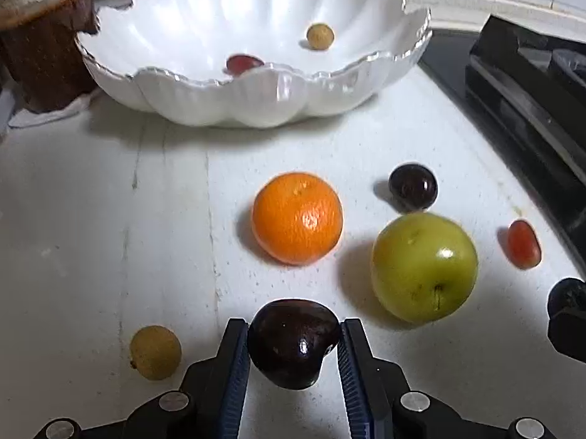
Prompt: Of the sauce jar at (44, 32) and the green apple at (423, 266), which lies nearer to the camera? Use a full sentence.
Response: From the camera's viewpoint, the closer of the sauce jar at (44, 32) and the green apple at (423, 266) is the green apple.

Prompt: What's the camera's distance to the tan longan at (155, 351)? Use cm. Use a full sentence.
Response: From the viewpoint of this photo, the tan longan at (155, 351) is 14.5 centimetres away.

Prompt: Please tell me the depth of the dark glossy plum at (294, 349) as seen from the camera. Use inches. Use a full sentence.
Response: The distance between the lens and the dark glossy plum at (294, 349) is 4.3 inches.

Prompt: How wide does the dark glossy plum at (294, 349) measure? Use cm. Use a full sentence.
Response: The estimated width of the dark glossy plum at (294, 349) is 2.5 centimetres.

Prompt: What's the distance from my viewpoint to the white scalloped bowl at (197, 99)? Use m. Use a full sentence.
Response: The range from the camera to the white scalloped bowl at (197, 99) is 0.203 metres.

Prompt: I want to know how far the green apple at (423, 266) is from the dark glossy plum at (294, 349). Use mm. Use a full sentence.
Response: The distance from the green apple at (423, 266) to the dark glossy plum at (294, 349) is 67 millimetres.

